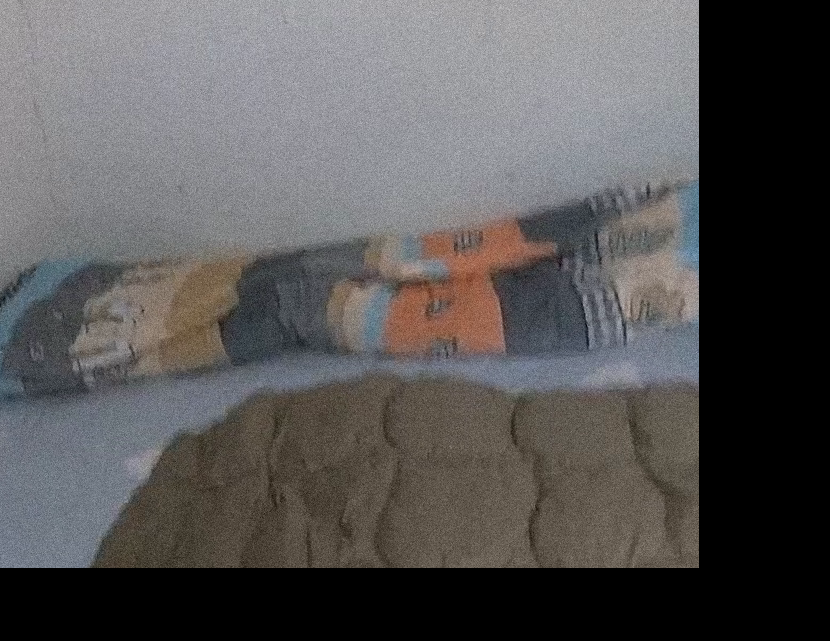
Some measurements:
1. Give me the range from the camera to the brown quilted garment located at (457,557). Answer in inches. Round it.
14
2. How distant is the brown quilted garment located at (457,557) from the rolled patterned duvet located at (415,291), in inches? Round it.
26
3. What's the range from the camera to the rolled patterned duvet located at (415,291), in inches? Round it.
40
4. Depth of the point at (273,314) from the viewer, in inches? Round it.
41
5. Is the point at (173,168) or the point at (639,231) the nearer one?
point at (639,231)
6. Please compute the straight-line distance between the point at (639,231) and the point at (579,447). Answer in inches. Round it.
26
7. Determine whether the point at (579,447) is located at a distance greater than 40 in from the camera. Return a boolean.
false
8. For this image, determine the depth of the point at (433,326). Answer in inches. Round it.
38
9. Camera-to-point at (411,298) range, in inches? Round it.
39
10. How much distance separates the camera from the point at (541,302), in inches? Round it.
37
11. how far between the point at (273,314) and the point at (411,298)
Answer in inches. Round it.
9
